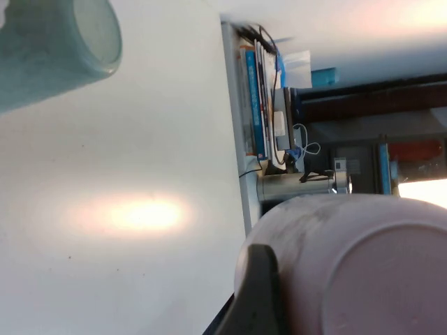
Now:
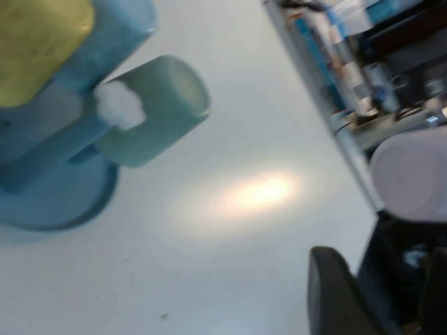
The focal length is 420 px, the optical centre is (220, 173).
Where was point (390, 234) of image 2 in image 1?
hidden
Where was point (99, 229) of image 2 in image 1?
out of view
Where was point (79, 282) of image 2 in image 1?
out of view
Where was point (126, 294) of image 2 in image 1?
out of view
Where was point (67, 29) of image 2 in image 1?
out of view
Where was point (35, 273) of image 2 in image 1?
out of view
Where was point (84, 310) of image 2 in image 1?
out of view
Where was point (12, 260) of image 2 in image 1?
out of view
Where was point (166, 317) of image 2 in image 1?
out of view
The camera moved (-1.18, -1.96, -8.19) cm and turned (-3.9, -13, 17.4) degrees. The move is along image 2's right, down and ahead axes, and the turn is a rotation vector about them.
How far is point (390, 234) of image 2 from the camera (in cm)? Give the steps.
In image 1: hidden, so can't triangulate
Depth: about 293.2 cm
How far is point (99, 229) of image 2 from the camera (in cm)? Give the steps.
In image 1: out of view, so can't triangulate
Depth: about 41.2 cm
